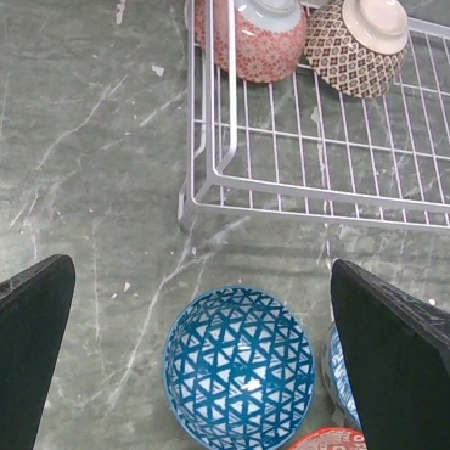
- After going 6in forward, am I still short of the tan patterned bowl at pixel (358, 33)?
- yes
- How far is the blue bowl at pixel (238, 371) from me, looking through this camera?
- About 14.2in from the camera.
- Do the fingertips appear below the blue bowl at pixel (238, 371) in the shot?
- No.
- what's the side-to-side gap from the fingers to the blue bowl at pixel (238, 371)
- 1.0in to the right or so.
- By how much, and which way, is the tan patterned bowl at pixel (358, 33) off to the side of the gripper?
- 5.5in to the right, more or less.
